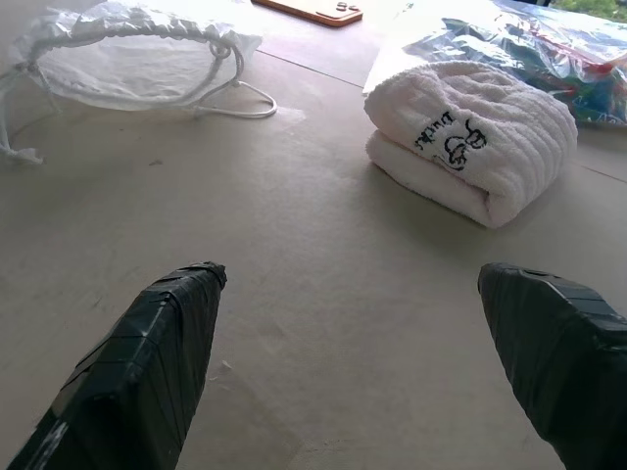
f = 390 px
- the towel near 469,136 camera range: 9.0 in
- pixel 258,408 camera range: 5.6 in
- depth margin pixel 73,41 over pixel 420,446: 3.2 in
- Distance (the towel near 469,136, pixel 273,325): 6.2 in
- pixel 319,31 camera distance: 19.0 in
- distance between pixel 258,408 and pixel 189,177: 5.9 in
